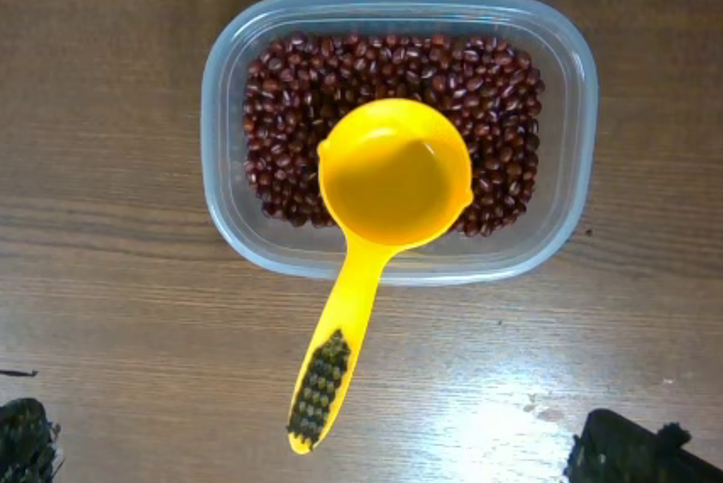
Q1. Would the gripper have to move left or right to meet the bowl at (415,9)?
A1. right

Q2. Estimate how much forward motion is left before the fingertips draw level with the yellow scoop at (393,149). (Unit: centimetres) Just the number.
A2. 16.3

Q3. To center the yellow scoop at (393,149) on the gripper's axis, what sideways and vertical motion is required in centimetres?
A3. right 3.2, then up 0.3

